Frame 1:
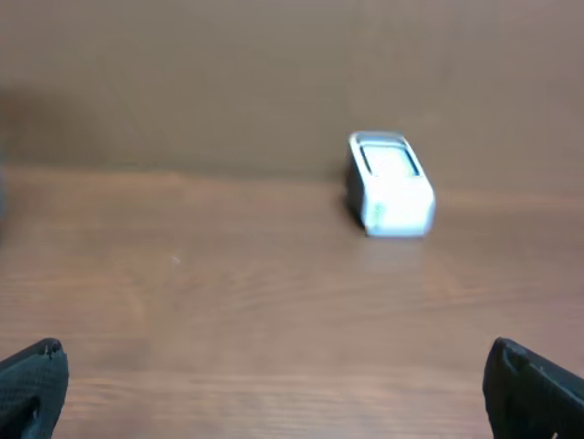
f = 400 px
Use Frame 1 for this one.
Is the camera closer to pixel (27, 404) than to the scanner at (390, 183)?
yep
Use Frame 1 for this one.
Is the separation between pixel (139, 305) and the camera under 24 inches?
yep
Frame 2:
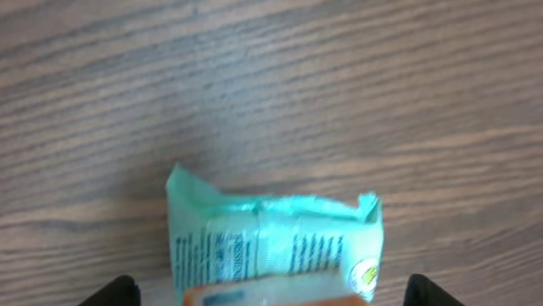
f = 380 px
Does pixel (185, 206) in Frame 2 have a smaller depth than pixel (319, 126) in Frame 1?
yep
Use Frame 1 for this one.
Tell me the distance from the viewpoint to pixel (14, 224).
17.0 inches
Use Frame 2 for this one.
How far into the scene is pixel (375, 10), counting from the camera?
9.9 inches
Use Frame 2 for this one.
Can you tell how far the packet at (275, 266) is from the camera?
4.9 inches
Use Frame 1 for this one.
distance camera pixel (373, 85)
23.1 inches
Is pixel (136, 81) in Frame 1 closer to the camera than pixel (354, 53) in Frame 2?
nope
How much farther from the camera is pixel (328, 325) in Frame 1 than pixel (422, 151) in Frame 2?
3.9 inches
